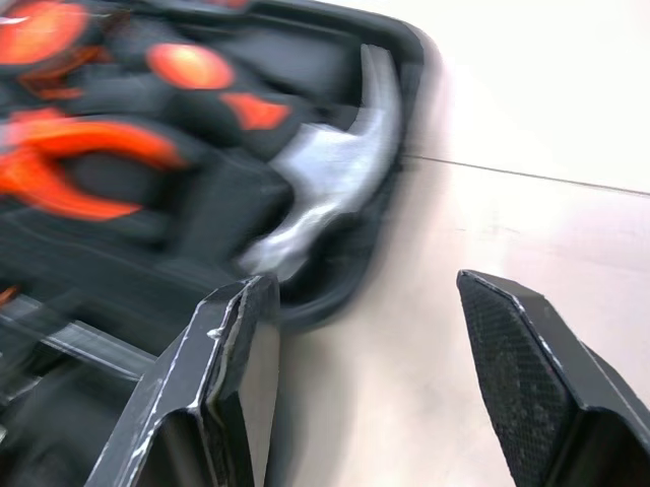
how about the spot at pixel x=603, y=427, is it farther than 3 centimetres from the camera
Reply YES or NO. YES
Find the real distance, not the image one, between the spot at pixel x=510, y=458 and the spot at pixel x=581, y=398. I need it in cm. ~2.5 centimetres
The spot at pixel x=362, y=55 from the spot at pixel x=603, y=427, distance? I need it in cm. ~15.5 centimetres
